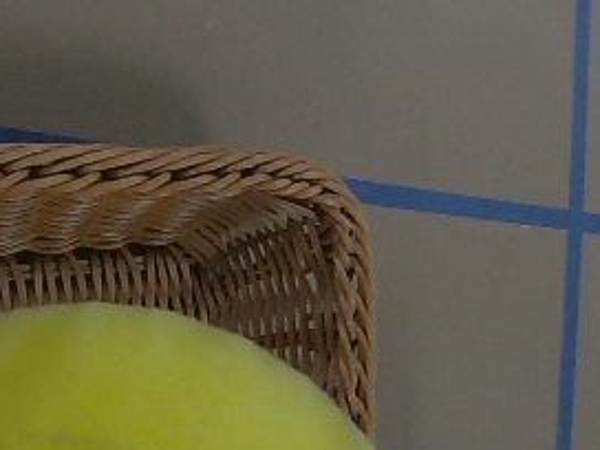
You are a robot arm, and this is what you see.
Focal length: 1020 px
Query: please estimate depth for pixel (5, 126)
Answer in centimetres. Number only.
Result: 36.3
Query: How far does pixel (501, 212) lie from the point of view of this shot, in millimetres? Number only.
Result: 462
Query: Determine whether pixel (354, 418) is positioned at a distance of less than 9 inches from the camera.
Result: no
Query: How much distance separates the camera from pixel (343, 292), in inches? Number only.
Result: 14.0
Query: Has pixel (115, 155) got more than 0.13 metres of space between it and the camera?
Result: yes
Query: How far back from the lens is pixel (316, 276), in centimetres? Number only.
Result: 36.0
